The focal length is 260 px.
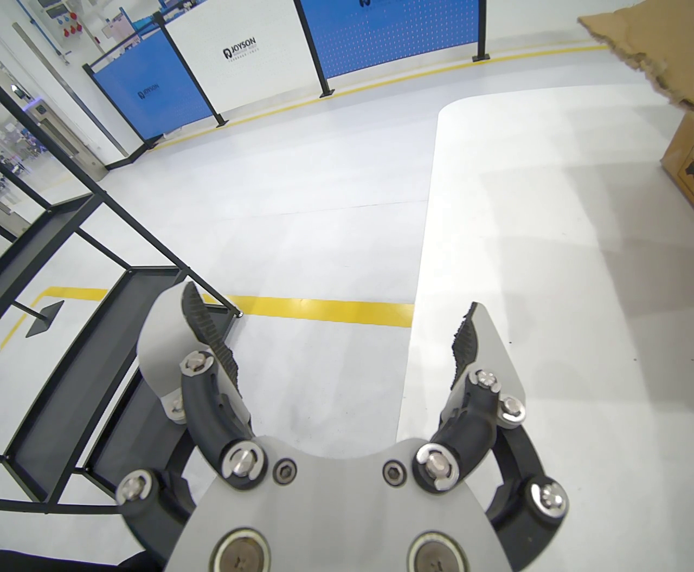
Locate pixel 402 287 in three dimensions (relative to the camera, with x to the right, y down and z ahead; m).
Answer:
(0.259, -0.017, 1.021)

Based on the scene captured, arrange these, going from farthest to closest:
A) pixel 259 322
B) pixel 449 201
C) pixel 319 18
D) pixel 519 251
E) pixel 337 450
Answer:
1. pixel 319 18
2. pixel 259 322
3. pixel 337 450
4. pixel 449 201
5. pixel 519 251

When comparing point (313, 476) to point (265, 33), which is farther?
point (265, 33)

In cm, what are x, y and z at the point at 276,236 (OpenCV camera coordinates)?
(-32.1, -29.9, 141.0)

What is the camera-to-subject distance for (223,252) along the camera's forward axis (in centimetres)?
147.4

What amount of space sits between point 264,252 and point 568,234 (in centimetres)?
127.9

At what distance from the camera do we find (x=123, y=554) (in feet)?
2.67

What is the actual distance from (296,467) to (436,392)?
179 mm

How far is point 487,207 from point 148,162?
12.534 feet

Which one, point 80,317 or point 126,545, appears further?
point 80,317

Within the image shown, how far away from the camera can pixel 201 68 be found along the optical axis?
8.190ft

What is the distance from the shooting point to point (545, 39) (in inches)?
71.93

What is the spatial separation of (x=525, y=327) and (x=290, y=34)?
3045 millimetres

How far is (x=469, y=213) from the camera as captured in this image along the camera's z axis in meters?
0.31

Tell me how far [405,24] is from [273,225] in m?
2.04

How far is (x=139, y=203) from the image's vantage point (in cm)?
228.0

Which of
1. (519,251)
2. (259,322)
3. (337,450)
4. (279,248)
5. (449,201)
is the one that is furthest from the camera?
(279,248)

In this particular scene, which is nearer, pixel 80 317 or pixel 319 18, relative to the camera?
pixel 80 317

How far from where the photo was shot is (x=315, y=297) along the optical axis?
1116 millimetres

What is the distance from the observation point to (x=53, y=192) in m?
3.33

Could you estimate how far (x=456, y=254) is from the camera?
284mm

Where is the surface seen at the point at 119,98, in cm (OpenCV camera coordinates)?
(-263.9, -235.1, 291.8)

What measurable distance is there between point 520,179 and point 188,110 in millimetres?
3768
